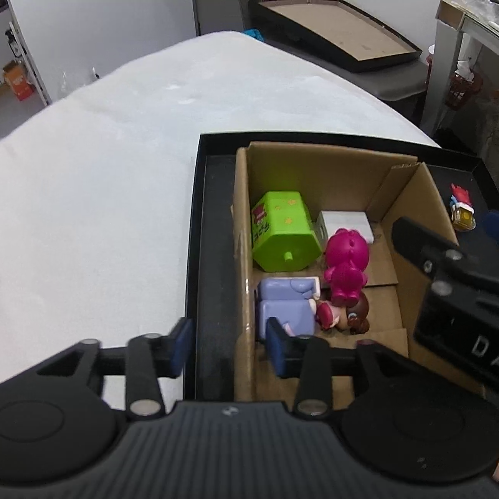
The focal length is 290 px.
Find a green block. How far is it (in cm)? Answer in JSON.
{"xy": [284, 240], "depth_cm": 20.6}
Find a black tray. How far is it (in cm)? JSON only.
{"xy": [209, 290], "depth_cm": 24.9}
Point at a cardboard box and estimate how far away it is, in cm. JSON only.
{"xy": [389, 186], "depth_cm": 21.7}
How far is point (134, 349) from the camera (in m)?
0.089
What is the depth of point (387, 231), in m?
0.249
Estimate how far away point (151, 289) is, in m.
0.257
